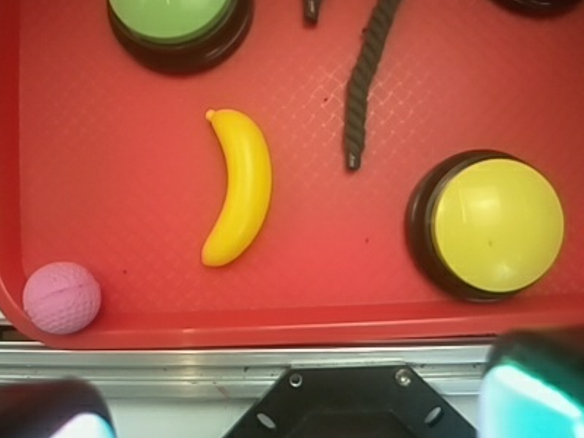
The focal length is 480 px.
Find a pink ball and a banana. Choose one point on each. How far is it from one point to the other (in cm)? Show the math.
Pink ball: at (62, 297), depth: about 25.2 cm
Banana: at (237, 186), depth: about 26.4 cm
Offset in the image plane: about 11.0 cm
Depth offset = 26.4 - 25.2 = 1.2 cm
Total distance = sqrt(offset in the image plane^2 + depth offset^2) = sqrt(11.0^2 + 1.2^2) = 11.1 cm
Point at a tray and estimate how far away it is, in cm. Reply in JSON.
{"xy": [8, 98], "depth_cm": 27.5}
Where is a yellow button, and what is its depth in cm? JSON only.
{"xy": [495, 225], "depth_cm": 24.9}
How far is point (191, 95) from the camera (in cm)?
28.3
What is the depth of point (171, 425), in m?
0.275
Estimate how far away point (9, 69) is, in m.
0.276
